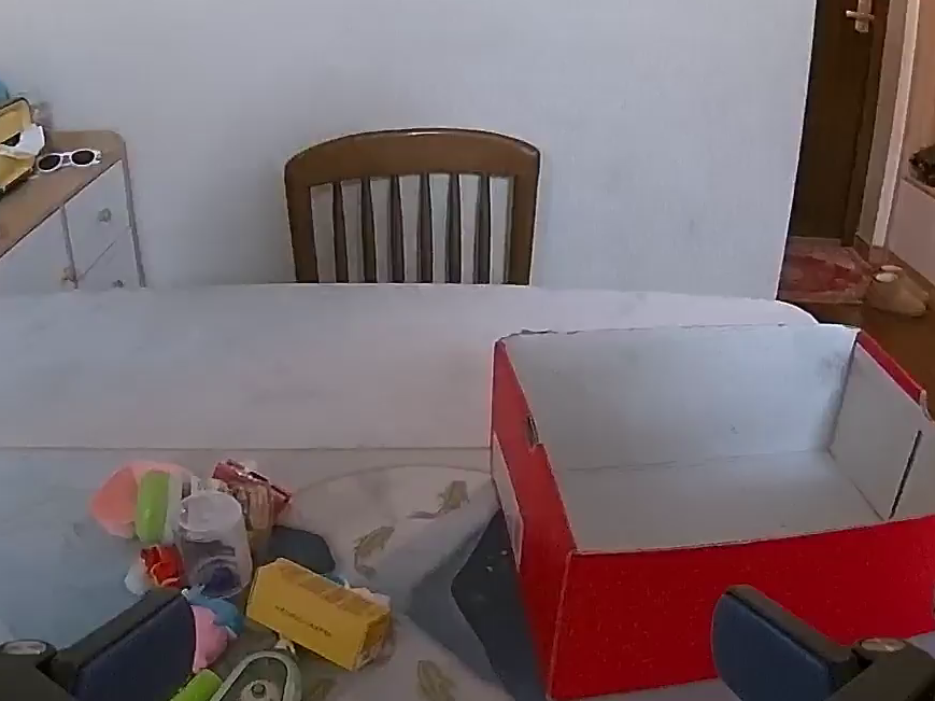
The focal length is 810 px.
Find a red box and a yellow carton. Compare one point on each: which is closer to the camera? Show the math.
Red box: at (664, 465), depth ≈ 58.0 cm
Yellow carton: at (311, 611), depth ≈ 41.4 cm
Depths: 41.4 < 58.0
Closer to the camera: yellow carton
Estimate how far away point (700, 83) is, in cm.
134.0
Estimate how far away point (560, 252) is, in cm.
151.3
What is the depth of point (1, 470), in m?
0.567
